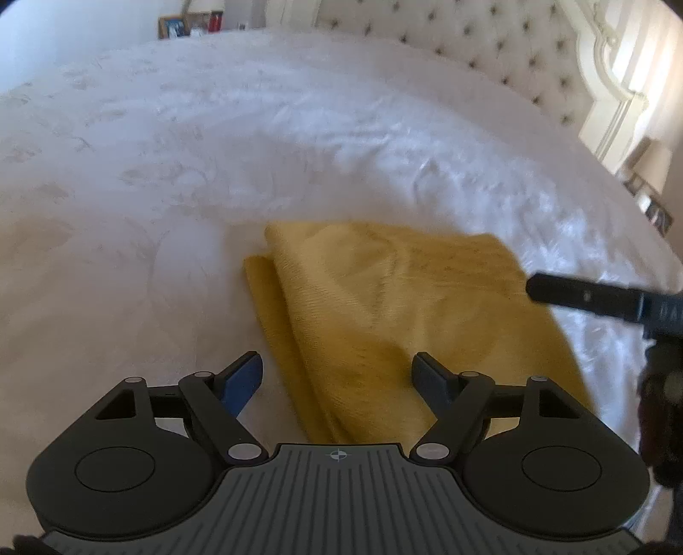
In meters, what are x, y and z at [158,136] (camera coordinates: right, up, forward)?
(-0.158, 0.131, 0.221)

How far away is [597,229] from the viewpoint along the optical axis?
0.407 metres

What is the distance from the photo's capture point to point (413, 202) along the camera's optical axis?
279mm

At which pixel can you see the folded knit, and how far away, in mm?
(384,308), 151 mm

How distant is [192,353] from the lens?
0.137 metres

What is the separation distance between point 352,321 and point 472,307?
0.258 feet

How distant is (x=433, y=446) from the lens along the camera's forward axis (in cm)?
6.2

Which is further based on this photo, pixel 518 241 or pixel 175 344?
pixel 518 241

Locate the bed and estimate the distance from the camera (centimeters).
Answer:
[213, 149], 23.0 centimeters

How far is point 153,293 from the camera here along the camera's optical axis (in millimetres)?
147

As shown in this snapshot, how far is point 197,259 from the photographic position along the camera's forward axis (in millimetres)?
169

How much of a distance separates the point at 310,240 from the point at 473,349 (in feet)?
0.345

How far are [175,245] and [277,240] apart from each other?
64 mm

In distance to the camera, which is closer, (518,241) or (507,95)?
(518,241)

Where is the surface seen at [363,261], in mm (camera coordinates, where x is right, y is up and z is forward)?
(14, 13, 171)

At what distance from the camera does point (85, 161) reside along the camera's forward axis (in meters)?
0.172

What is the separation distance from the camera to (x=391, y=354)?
0.136 m

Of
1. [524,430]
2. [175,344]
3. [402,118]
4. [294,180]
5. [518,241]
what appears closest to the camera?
[524,430]

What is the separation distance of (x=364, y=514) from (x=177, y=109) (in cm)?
36.4
